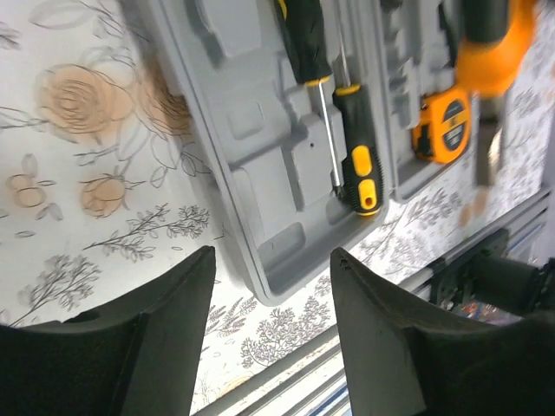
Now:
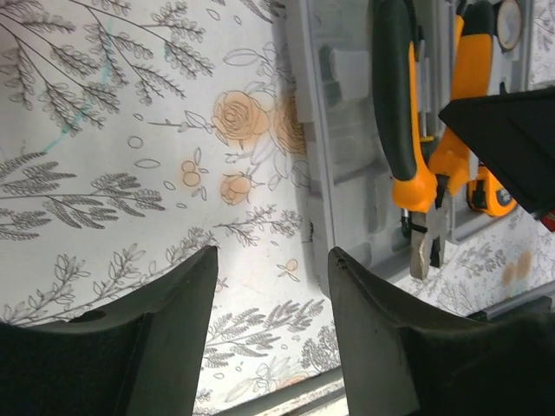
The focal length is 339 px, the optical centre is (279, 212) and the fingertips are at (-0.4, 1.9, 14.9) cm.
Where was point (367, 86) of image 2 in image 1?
[259, 33]
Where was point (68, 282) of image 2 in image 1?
out of view
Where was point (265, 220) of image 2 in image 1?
[157, 225]
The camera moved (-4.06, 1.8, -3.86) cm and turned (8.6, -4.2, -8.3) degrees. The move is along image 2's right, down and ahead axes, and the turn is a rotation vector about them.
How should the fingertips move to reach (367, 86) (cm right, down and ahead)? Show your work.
Same point in image 1: (259, 33)
Lens distortion: small
Without the rotation = (259, 33) rotated by (-8.6, 4.2, 8.3) degrees = (305, 94)
Shift in x = 305 − 367 = -62 px
Pixels from centre = 305 − 279 = 26 px
Depth = (focal length × move right − pixels from centre × move ahead) / shift = (339 × (-4.06) − 26 × (-3.86)) / (-62) = (-1376.34 − (-100.36)) / (-62) = -1275.98 / (-62) = 20.6 cm
Right of the camera = (x − centre x) × depth / focal length = (367 − 279) × 20.6 / 339 = 5.3 cm
Down from the camera = (y − centre y) × depth / focal length = (86 − 212) × 20.6 / 339 = -7.7 cm
From the fingertips = (right, down, depth) − fingertips = (5.3, -7.7, 20.6) − (-0.4, 1.9, 14.9) = (5.7, -9.6, 5.7) cm
Would closing now pinch that exact spot? no
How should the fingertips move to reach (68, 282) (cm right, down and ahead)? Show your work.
Same point in image 1: out of view, so can't triangulate
Estimated depth ≈ 15.1 cm
Right of the camera ≈ -9.6 cm
Down from the camera ≈ 3.2 cm
From the fingertips = (right, down, depth) − fingertips = (-9.6, 3.2, 15.1) − (-0.4, 1.9, 14.9) = (-9.2, 1.3, 0.2) cm
Would closing now pinch that exact spot? no
